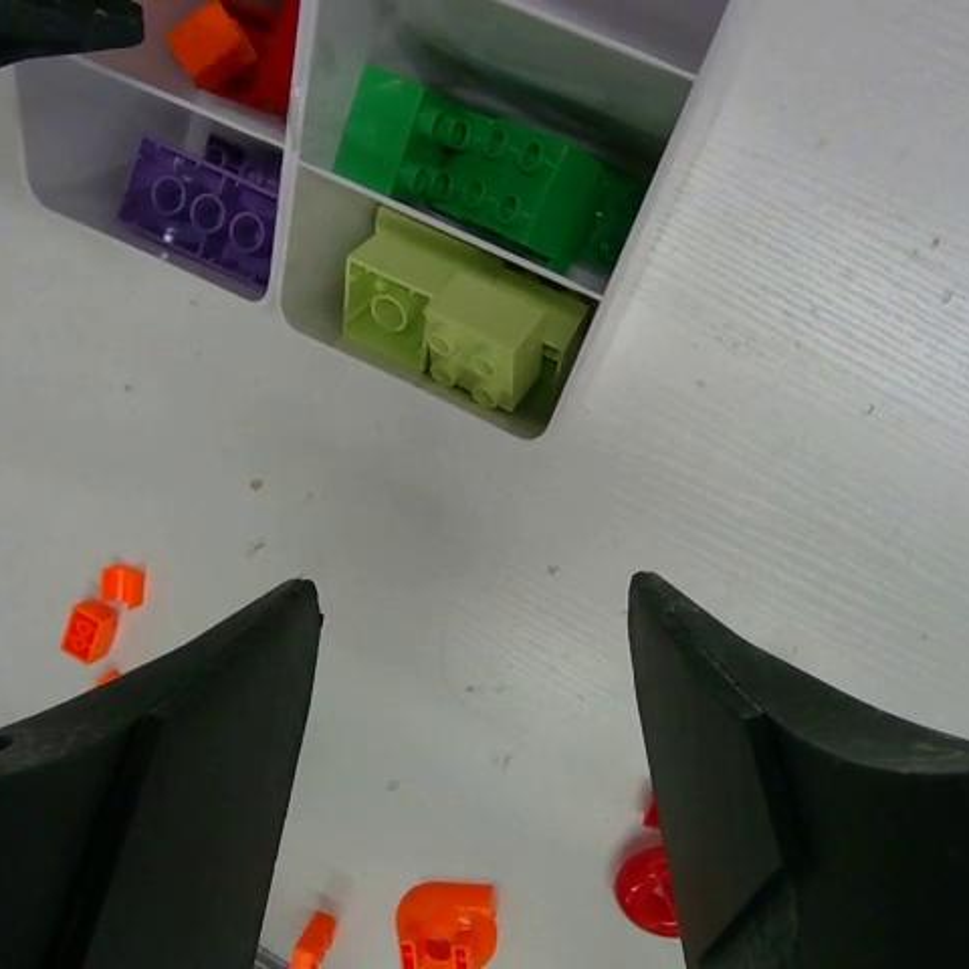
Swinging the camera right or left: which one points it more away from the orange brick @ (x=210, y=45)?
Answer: right
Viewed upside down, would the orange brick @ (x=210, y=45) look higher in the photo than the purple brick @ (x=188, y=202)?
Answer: no
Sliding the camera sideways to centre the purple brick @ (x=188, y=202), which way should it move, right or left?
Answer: left
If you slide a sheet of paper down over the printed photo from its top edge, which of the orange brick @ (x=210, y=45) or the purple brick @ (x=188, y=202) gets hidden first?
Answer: the orange brick
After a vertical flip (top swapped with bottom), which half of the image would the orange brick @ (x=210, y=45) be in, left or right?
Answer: left
